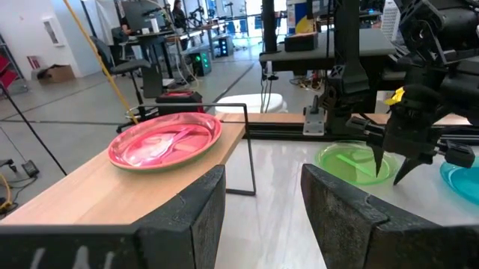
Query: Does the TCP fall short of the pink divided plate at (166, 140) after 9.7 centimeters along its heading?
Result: Yes
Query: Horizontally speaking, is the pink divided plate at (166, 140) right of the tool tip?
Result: No
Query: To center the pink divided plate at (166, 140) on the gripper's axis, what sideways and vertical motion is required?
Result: Left 11.8 centimeters, then down 6.9 centimeters
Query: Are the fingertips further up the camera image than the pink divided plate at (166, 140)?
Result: No
